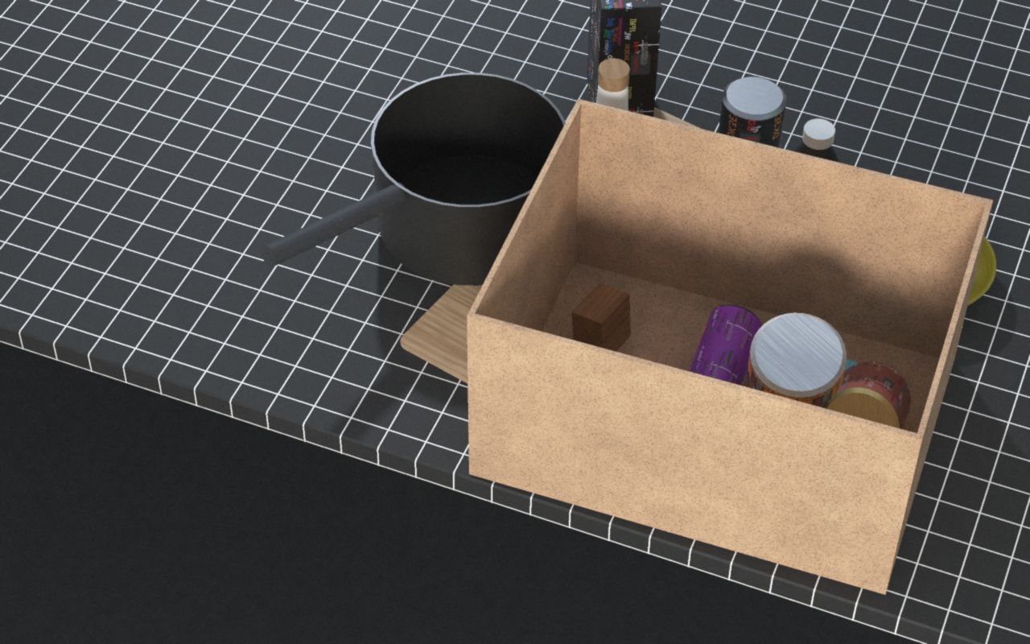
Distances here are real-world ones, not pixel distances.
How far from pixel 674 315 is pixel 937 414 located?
279mm

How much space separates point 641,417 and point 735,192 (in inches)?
11.61

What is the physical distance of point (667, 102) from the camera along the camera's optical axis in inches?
92.37

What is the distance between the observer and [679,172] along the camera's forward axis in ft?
6.66

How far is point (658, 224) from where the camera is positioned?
209.2 cm

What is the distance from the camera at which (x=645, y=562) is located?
8.844 feet

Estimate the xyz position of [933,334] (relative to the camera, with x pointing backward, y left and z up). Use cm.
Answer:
(-206.7, -41.0, -1.2)

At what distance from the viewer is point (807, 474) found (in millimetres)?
1818

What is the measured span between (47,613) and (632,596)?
731 millimetres

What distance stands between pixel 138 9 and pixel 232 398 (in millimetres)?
613

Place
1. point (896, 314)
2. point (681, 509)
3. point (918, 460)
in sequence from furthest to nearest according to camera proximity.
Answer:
point (896, 314)
point (681, 509)
point (918, 460)

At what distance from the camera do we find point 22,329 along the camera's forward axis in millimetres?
2110

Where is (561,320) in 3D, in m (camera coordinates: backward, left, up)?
(-2.117, -0.046, 0.001)

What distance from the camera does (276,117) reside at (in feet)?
7.63

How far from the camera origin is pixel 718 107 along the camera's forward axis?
234.1 centimetres

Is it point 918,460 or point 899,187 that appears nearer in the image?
point 918,460

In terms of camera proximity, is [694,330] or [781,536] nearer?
[781,536]
